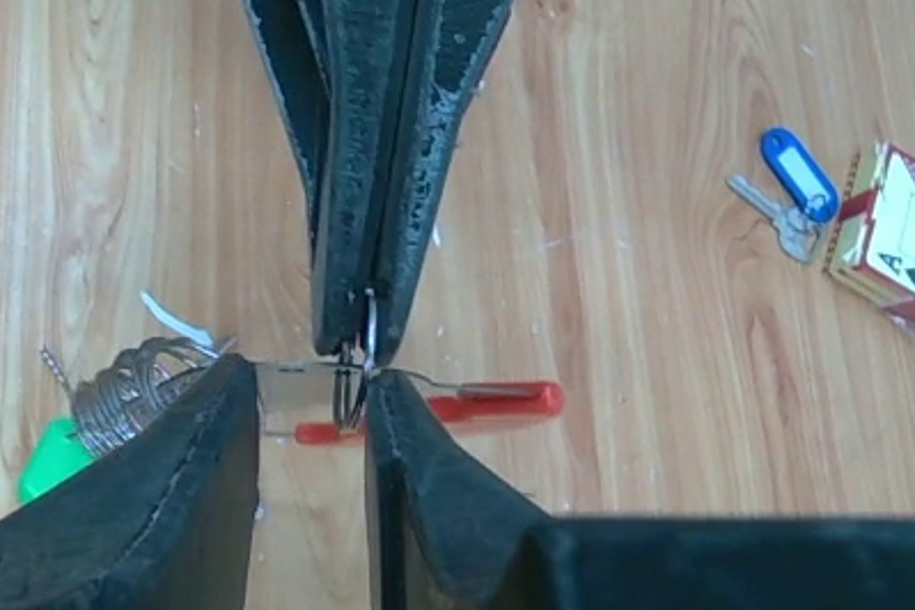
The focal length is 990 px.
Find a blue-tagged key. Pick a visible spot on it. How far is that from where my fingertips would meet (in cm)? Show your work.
Where the fingertips would meet: pixel (308, 386), depth: about 14.9 cm
Blue-tagged key: pixel (792, 163), depth: about 44.2 cm
Ahead = object depth - fingertip depth = 44.2 - 14.9 = 29.3 cm
Right of the fingertips: about 20.6 cm
Down from the fingertips: about -6.5 cm
Total distance = sqrt(ahead^2 + right^2 + down^2) = sqrt(29.3^2 + 20.6^2 + (-6.5)^2) = 36.4 cm
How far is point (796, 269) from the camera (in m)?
0.43
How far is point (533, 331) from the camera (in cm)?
39.1
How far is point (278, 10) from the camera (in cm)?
17.1
